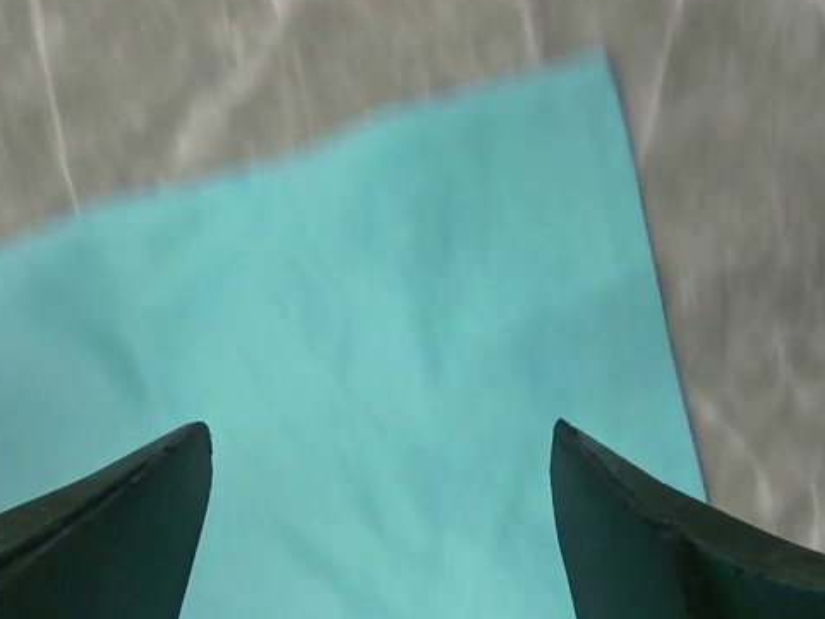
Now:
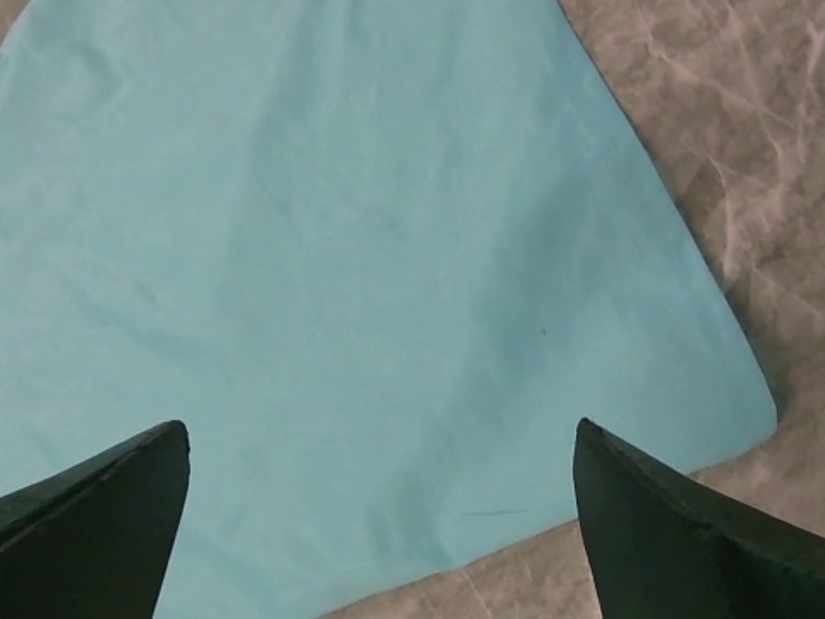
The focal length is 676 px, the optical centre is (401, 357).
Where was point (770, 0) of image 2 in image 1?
out of view
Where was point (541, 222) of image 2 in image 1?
hidden
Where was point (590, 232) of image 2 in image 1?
hidden
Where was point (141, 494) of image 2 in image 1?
on the gripper
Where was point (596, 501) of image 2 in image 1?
on the gripper
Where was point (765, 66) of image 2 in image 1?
out of view
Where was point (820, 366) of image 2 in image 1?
out of view
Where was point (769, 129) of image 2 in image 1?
out of view
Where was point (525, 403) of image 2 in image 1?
out of view
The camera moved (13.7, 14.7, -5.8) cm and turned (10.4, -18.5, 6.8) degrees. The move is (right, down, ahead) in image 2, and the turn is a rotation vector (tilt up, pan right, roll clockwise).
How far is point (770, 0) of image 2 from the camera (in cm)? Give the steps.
Same point in image 1: out of view, so can't triangulate
Depth by eye ≈ 24.7 cm
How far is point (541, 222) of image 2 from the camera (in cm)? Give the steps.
Same point in image 1: hidden, so can't triangulate
Depth by eye ≈ 28.4 cm
